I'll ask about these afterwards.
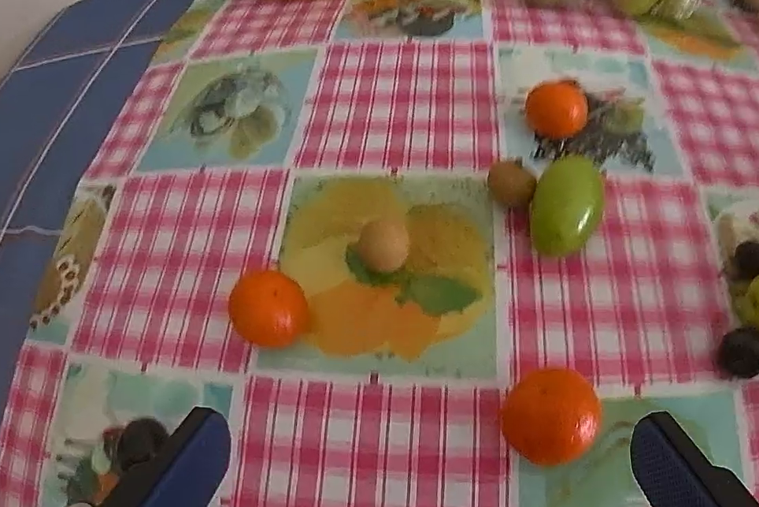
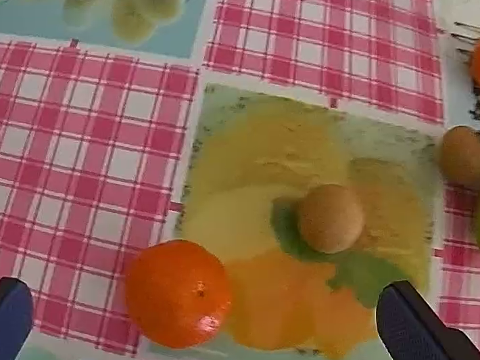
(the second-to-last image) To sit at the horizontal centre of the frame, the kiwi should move left.
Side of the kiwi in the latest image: right.
